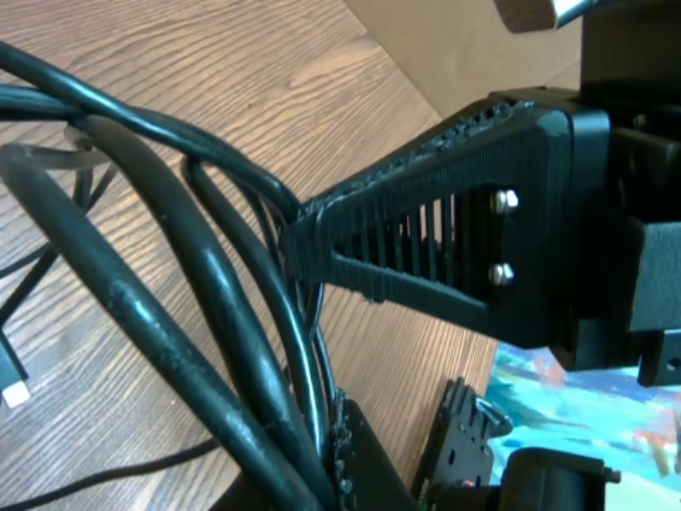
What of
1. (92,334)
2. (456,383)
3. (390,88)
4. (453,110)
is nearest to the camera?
(92,334)

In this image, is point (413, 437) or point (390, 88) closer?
point (413, 437)

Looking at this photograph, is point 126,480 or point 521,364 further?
point 521,364

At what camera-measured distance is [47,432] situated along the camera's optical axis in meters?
0.28

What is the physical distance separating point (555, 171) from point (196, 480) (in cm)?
31.1

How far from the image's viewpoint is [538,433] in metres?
1.10

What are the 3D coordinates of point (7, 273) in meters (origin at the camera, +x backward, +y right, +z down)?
(-0.294, -0.218, 0.012)

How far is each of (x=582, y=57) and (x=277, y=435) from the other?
0.493 feet

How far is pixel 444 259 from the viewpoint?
136mm

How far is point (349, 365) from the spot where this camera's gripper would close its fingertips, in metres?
0.35

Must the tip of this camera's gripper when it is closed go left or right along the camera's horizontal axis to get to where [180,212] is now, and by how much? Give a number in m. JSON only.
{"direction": "left", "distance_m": 0.021}

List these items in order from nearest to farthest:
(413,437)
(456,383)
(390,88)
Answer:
(413,437) < (456,383) < (390,88)

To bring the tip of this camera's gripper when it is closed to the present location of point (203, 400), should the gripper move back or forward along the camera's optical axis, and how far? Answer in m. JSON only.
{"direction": "back", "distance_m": 0.035}

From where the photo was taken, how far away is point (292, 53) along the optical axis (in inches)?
22.81

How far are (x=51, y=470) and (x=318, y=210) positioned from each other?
0.26 meters

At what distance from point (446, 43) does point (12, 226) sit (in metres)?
0.61

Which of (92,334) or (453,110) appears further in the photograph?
(453,110)

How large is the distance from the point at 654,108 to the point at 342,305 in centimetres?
37.0

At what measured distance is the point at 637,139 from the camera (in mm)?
107

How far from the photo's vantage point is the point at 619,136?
113mm

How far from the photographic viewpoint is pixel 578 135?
0.11 metres

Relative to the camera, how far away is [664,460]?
98.1 cm

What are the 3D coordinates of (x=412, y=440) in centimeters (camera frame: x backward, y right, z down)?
(-45.2, 7.0, 18.1)

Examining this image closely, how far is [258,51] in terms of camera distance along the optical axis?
1.775 ft

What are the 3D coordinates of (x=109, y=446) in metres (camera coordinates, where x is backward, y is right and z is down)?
(-0.293, -0.150, 0.124)

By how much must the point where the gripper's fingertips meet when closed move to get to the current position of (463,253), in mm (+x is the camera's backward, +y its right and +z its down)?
(-37, 38, -34)

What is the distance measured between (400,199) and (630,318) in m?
0.06
